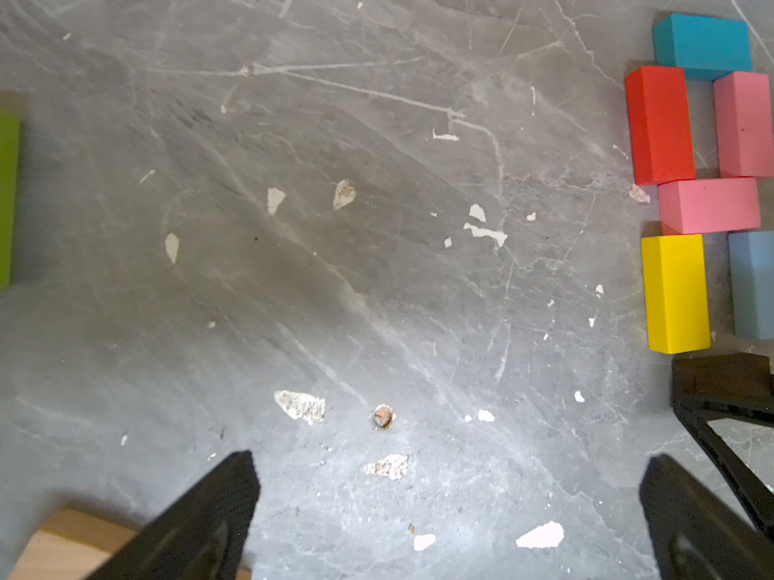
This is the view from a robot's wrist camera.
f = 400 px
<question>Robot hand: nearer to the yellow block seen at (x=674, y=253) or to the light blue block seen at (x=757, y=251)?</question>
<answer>The yellow block.</answer>
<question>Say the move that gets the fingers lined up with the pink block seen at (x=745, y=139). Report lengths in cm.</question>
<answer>Right 18.4 cm; up 3.5 cm.</answer>
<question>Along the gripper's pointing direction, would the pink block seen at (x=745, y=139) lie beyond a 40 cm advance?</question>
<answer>No.</answer>
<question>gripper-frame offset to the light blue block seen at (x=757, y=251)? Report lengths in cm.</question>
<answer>Right 19.0 cm; down 2.1 cm; forward 15.1 cm.</answer>
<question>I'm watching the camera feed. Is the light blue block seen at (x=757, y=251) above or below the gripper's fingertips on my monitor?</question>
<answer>Above.</answer>
